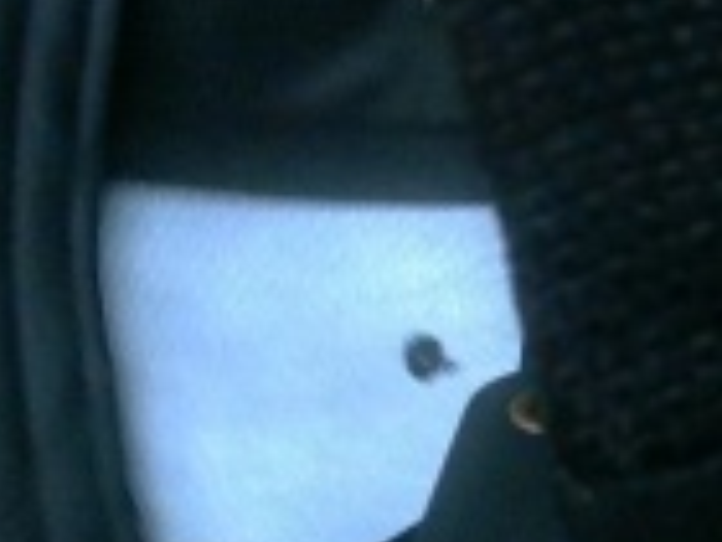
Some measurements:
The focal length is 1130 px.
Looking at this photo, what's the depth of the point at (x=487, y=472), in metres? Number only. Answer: 0.077
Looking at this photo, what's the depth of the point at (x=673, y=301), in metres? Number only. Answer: 0.058
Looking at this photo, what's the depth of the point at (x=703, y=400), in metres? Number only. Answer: 0.058
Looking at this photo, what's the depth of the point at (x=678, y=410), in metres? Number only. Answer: 0.059
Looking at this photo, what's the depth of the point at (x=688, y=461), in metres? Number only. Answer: 0.059
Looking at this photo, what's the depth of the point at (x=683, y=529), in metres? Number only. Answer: 0.059
